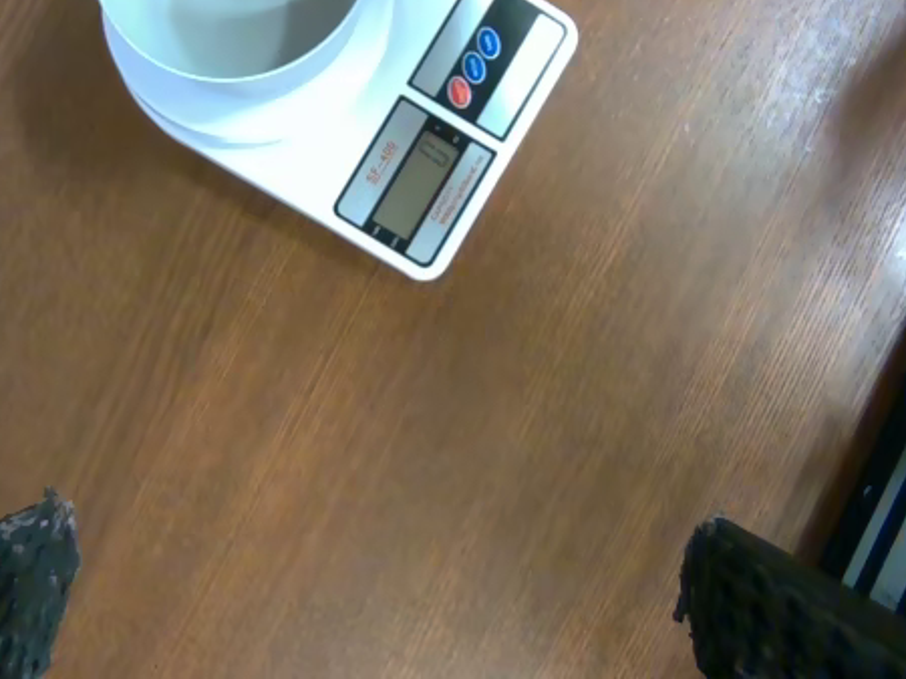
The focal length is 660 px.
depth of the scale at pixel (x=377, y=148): 32 cm.
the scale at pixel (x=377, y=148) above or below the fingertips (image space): Above.
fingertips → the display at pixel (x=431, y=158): 25 cm.
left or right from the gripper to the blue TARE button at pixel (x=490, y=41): Right.
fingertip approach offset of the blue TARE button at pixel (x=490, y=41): 28 cm.
